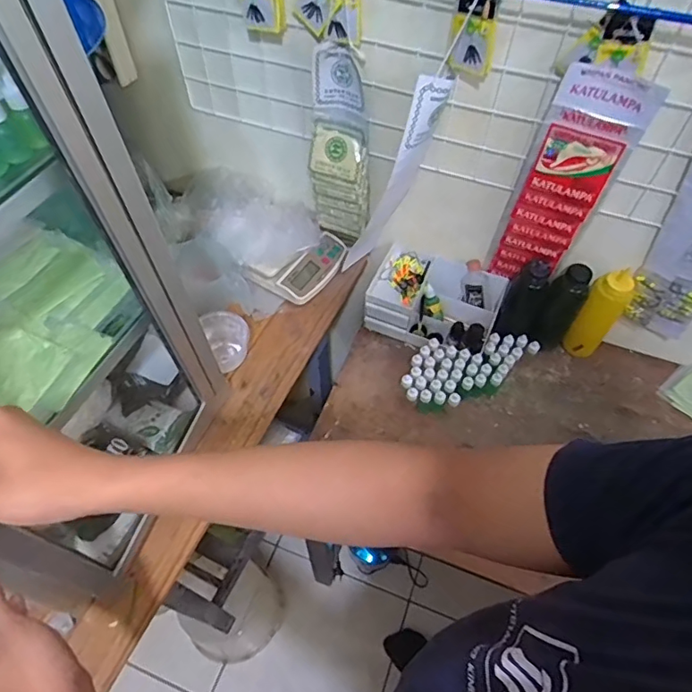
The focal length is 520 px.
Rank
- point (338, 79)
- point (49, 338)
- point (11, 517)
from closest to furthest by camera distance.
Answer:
point (11, 517) → point (49, 338) → point (338, 79)

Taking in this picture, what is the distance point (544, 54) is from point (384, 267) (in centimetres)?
42.9

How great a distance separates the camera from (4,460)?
0.321 m

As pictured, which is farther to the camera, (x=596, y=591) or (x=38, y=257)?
(x=38, y=257)

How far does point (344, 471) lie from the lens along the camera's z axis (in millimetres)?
376

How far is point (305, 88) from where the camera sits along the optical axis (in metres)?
0.772

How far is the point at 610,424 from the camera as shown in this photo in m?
0.891

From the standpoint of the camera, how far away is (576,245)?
80.5cm

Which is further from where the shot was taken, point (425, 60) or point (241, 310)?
point (241, 310)

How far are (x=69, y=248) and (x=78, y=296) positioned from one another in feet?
0.214

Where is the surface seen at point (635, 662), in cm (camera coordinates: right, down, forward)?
(12.7, 14.0, 22.9)

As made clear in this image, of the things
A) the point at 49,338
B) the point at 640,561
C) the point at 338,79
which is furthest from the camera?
the point at 338,79

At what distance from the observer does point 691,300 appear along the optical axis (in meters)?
0.780

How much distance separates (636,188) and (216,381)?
2.124 ft

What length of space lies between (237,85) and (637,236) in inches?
25.80

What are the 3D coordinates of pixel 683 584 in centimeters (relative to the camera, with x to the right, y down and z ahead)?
(15.2, 10.7, 23.4)

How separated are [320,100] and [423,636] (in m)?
1.267

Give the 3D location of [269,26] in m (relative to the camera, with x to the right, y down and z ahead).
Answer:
(-0.102, -0.425, 0.691)

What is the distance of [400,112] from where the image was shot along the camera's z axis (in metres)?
0.730

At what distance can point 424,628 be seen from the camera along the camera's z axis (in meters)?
1.345

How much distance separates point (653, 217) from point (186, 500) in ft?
2.387

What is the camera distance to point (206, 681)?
1285 millimetres

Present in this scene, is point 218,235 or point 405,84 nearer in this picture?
point 405,84
